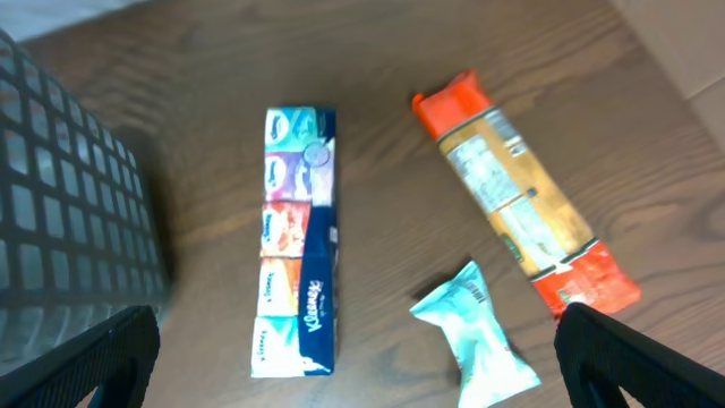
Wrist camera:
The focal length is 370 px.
If a horizontal line sweeps down the photo from its top edge, which would it touch first, the Kleenex tissue multipack or the teal packet at (476, 339)? Answer: The Kleenex tissue multipack
A hand reaching in from which edge of the photo is less likely to knock the teal packet at (476, 339), right or left? Answer: Left
To tow the teal packet at (476, 339) farther from the Kleenex tissue multipack, which way should the robot drag it, right or left? Answer: Right
If the Kleenex tissue multipack tows the orange-ended tube packet at (515, 194) behind it, which way is the pair heading in the image, left or right? Answer: Left
